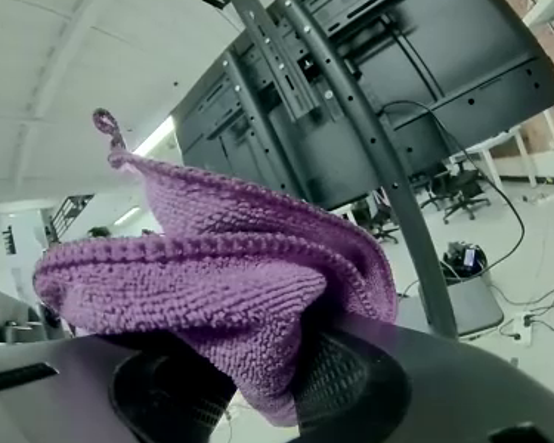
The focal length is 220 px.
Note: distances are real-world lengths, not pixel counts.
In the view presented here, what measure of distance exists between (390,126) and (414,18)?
271mm

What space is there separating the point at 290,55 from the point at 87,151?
128.88 inches

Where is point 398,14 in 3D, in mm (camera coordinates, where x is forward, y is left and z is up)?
(352, -292, 471)

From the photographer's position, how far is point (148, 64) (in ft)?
5.366

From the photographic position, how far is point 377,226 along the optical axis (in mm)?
3043

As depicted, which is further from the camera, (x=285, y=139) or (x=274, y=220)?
(x=285, y=139)

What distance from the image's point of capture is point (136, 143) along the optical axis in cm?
282.1

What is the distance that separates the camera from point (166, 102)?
2.318 m

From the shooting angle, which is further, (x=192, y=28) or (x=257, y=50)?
(x=192, y=28)

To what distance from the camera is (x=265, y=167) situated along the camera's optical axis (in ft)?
2.048

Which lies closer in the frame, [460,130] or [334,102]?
[460,130]

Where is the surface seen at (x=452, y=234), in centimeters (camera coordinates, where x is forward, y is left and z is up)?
(215.3, -195.9, -18.7)

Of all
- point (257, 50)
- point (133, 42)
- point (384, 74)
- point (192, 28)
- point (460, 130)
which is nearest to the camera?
point (460, 130)

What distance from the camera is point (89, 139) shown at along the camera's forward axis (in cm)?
215.4

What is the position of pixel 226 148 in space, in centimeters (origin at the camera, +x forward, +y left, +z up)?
(72.4, 17.3, 25.0)

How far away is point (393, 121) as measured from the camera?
0.423m

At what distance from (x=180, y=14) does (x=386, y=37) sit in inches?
74.01

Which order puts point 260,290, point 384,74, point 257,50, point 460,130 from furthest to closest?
1. point 257,50
2. point 384,74
3. point 460,130
4. point 260,290

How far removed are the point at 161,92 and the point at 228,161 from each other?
2.195 m

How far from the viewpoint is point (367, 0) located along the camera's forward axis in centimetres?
31.6

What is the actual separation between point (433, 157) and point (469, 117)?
10.8cm

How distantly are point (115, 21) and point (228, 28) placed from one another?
1041mm

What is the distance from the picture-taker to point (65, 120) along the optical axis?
165.5 centimetres
